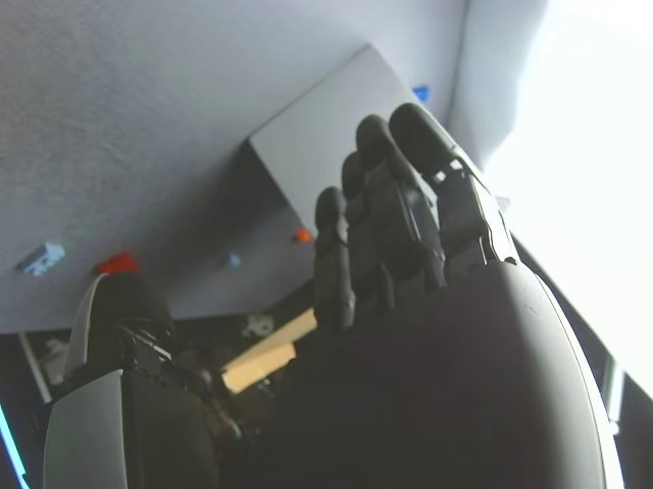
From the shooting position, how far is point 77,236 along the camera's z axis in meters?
0.299

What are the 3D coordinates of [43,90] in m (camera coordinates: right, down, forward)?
(-0.173, -0.096, 0.184)

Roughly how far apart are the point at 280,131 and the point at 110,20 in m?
0.149

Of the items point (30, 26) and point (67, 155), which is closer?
point (30, 26)

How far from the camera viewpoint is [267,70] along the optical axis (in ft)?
0.870

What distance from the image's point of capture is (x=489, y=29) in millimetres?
330

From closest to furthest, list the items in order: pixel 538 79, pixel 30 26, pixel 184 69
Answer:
pixel 30 26 < pixel 184 69 < pixel 538 79

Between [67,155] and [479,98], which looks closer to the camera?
[67,155]

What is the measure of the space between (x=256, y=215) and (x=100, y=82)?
10.31 inches

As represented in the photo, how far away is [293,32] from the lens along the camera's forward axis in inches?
9.78

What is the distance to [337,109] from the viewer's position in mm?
302

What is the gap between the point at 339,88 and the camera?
11.98 inches

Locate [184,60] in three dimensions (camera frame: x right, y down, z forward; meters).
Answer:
(-0.109, -0.132, 0.220)

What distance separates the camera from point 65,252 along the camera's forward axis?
1.004 ft

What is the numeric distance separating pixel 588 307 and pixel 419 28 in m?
0.511

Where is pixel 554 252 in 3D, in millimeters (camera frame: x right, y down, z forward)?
(339, -13, 555)

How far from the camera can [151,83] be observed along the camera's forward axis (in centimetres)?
22.0

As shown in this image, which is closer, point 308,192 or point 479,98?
point 308,192

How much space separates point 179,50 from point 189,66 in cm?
1.4

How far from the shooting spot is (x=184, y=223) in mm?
378

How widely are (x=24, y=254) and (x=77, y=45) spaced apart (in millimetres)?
199

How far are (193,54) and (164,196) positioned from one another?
0.474 ft

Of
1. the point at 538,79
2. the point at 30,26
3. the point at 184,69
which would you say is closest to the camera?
the point at 30,26
